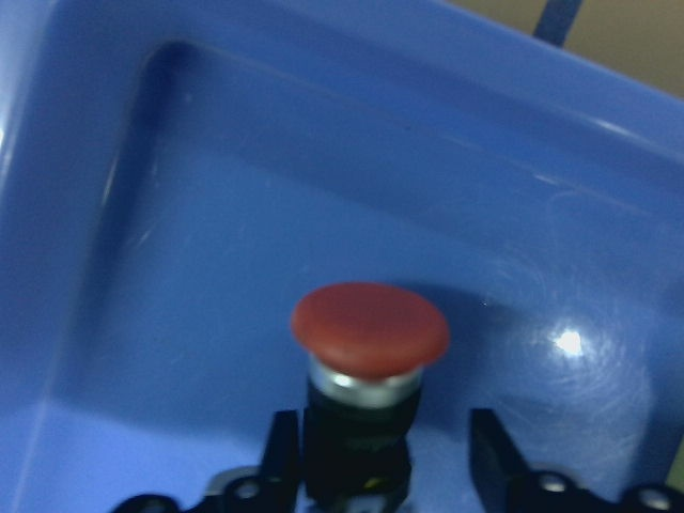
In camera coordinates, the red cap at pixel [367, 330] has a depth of 11cm.
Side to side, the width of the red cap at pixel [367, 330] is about 4cm.
